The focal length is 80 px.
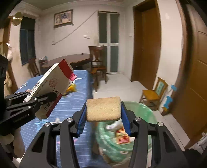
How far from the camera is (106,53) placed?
2.268 meters

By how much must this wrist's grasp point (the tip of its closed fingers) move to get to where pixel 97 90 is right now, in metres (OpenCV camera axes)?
(-0.149, 0.083, 1.583)

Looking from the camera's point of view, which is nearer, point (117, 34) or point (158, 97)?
point (158, 97)

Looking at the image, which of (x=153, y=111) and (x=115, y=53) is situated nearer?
(x=153, y=111)

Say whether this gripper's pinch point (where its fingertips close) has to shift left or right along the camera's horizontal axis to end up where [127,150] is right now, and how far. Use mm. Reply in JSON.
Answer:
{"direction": "right", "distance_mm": 67}

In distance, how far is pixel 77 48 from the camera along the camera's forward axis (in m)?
1.970

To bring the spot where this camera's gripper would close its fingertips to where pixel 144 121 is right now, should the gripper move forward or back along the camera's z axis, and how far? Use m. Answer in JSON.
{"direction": "back", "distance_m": 0.060}

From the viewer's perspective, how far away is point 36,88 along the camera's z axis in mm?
103

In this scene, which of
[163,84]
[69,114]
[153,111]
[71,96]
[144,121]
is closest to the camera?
[144,121]

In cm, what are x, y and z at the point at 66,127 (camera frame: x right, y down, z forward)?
(-3.6, 4.0, 6.2)

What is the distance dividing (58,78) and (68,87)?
0.031 meters

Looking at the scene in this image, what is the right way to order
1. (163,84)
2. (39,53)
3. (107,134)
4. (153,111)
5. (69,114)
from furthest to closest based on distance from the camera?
(39,53) > (153,111) > (163,84) > (69,114) > (107,134)

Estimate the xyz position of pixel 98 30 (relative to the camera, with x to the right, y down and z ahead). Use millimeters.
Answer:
(-170, -1532, 1840)

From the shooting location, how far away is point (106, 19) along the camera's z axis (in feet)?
5.642

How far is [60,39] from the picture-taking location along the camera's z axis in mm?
1729

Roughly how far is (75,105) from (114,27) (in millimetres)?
2418

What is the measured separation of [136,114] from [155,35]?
1.577m

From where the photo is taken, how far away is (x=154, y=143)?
1.95 inches

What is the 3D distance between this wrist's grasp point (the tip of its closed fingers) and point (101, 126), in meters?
0.164

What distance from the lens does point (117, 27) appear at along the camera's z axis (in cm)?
189.1

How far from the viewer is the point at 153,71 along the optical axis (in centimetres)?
143.2

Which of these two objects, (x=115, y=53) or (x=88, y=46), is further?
(x=115, y=53)

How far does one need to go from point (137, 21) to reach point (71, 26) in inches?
68.42

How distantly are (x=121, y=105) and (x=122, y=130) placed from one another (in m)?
0.291

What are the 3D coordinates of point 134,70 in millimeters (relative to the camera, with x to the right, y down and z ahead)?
(767, -387, 1948)

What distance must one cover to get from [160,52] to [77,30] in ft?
6.791

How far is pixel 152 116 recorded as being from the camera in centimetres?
28.1
